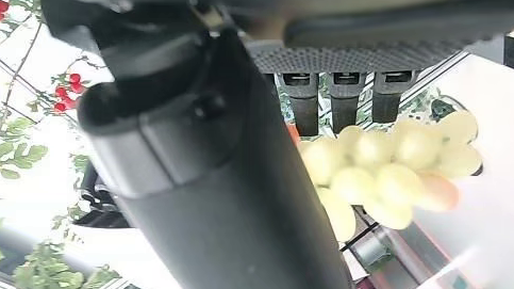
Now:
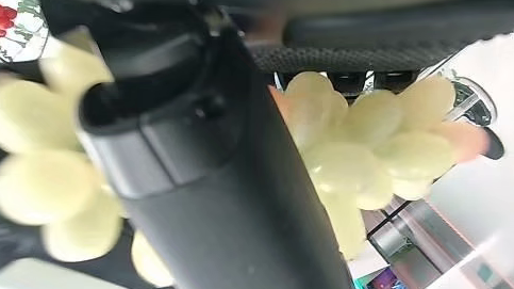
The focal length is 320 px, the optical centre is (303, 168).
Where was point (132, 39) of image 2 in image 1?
on the gripper
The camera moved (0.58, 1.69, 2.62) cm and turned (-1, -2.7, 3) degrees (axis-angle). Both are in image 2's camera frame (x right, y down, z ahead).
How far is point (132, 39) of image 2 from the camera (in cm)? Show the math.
In image 1: it moves with the camera, so can't triangulate
Estimated depth: about 5.3 cm
